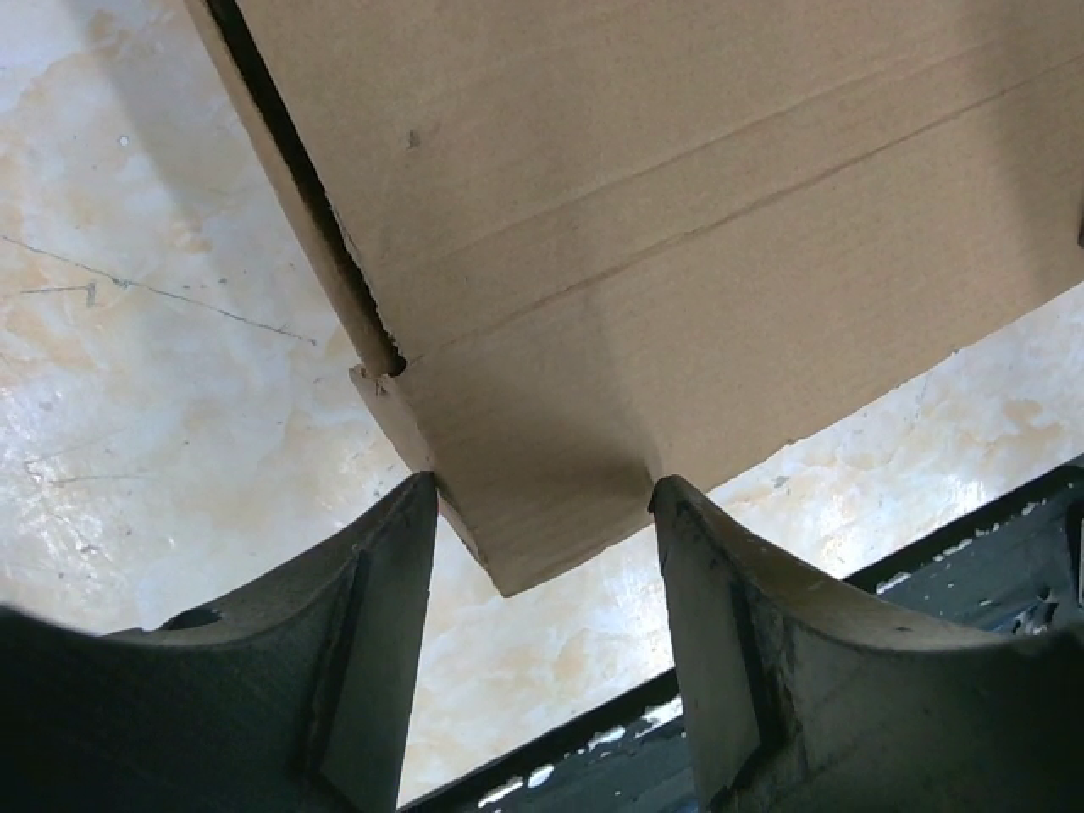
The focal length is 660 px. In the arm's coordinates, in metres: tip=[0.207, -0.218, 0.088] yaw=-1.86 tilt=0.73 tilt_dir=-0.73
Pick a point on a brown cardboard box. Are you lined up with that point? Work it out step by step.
Brown cardboard box: pixel (627, 244)
Going straight down, the gripper lands at: (554, 492)
Error right in the image ≈ 0.016 m
Error up in the image ≈ 0.055 m
Image right, in the arm's axes = (cos(yaw), sin(yaw)) = (cos(-1.86), sin(-1.86)) = (-0.285, -0.958)
Image up, in the arm's axes = (-sin(yaw), cos(yaw)) = (0.958, -0.285)
Move = error right · image right + error up · image up = 0.016 · (-0.285, -0.958) + 0.055 · (0.958, -0.285) = (0.048, -0.031) m
Goal = tip + move = (0.207, -0.218) + (0.048, -0.031) = (0.255, -0.249) m
Distance to move = √(0.048² + (-0.031)²) = 0.057 m
Lined up (within 0.02 m)? 0.057 ≥ 0.02, so no
